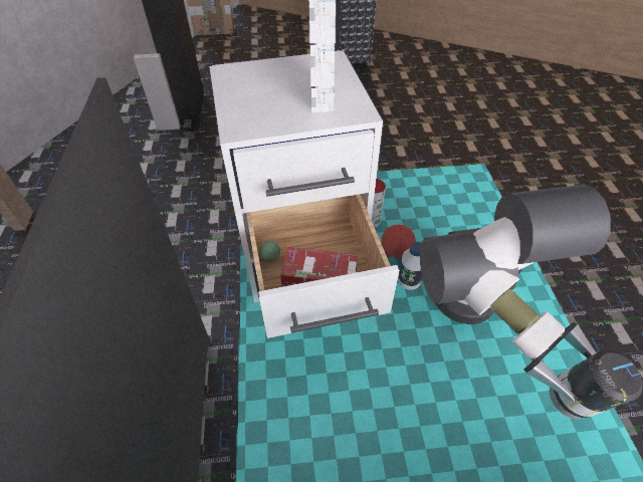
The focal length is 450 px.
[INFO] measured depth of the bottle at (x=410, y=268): 98.6 centimetres
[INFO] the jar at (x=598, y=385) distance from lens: 57.4 centimetres
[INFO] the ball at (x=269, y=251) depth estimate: 86.7 centimetres
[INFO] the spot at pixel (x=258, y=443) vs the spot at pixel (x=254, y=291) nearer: the spot at pixel (x=258, y=443)
